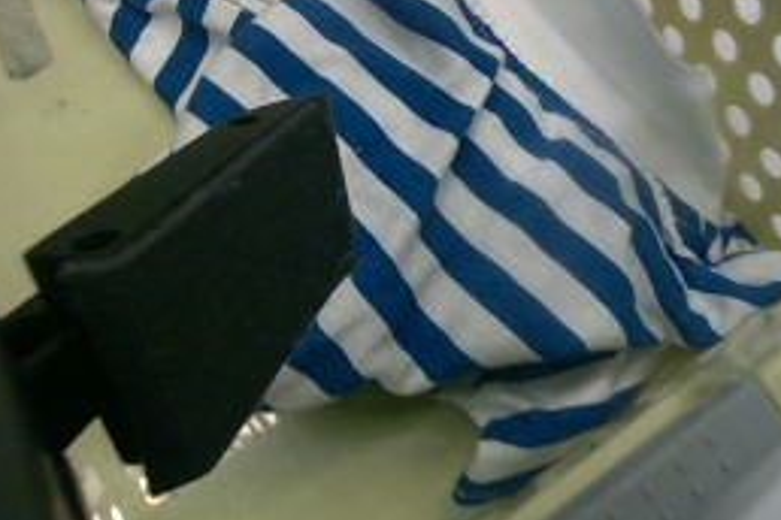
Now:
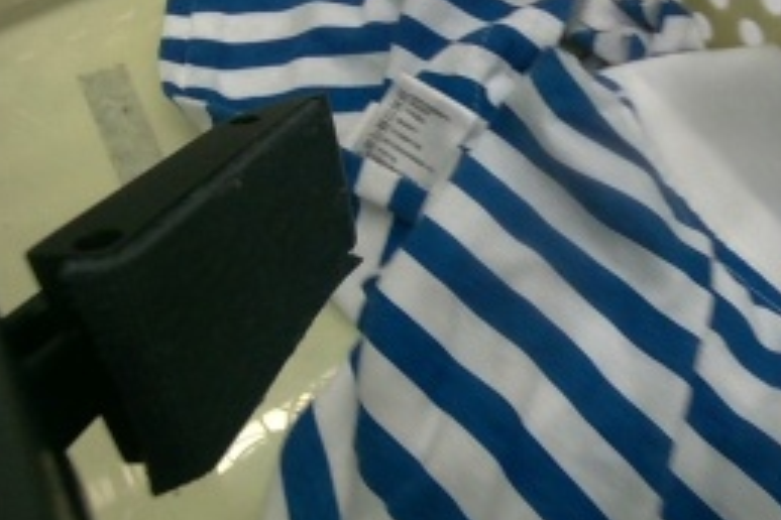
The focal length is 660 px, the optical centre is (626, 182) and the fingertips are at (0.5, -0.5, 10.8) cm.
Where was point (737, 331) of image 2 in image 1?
[518, 119]
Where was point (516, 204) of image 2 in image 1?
[333, 17]
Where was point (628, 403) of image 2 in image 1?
[404, 155]
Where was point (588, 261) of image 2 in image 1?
[389, 58]
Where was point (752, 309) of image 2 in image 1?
[539, 112]
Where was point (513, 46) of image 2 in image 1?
out of view
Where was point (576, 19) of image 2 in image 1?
out of view
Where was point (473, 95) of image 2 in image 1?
out of view
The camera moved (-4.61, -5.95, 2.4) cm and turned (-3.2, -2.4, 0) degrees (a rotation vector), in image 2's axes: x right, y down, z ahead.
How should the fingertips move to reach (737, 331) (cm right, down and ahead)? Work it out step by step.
Same point in image 1: (518, 119)
Lens distortion: small
Without the rotation = (518, 119) rotated by (3.2, 2.4, 0) degrees = (546, 82)
Parallax in y = 82 - 331 = -249 px
Pixels from centre = 82 - 182 = -100 px
Depth = (focal length * move down - pixels from centre * move ahead) / parallax = (660 * (-5.95) - (-100) * 2.4) / (-249) = (-3927 - (-240)) / (-249) = -3687 / (-249) = 14.8 cm
Right of the camera = (x - centre x) * depth / focal length = (737 - 626) * 14.8 / 660 = 2.5 cm
Down from the camera = (y - centre y) * depth / focal length = (331 - 182) * 14.8 / 660 = 3.3 cm
Offset = (right, down, depth) - fingertips = (2.5, 3.3, 14.8) - (0.5, -0.5, 10.8) = (2.0, 3.8, 4.0) cm
Would closing now pinch that exact spot? no
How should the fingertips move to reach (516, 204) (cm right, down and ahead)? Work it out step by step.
Same point in image 1: (333, 17)
Lens distortion: small
Without the rotation = (333, 17) rotated by (3.2, 2.4, 0) degrees = (361, -19)
Parallax in y = -19 - 204 = -223 px
Pixels from centre = -19 - 182 = -201 px
Depth = (focal length * move down - pixels from centre * move ahead) / parallax = (660 * (-5.95) - (-201) * 2.4) / (-223) = (-3927 - (-482.4)) / (-223) = -3444.6 / (-223) = 15.4 cm
Right of the camera = (x - centre x) * depth / focal length = (516 - 626) * 15.4 / 660 = -2.6 cm
Down from the camera = (y - centre y) * depth / focal length = (204 - 182) * 15.4 / 660 = 0.5 cm
Offset = (right, down, depth) - fingertips = (-2.6, 0.5, 15.4) - (0.5, -0.5, 10.8) = (-3.1, 1.0, 4.6) cm
Would closing now pinch that exact spot? no
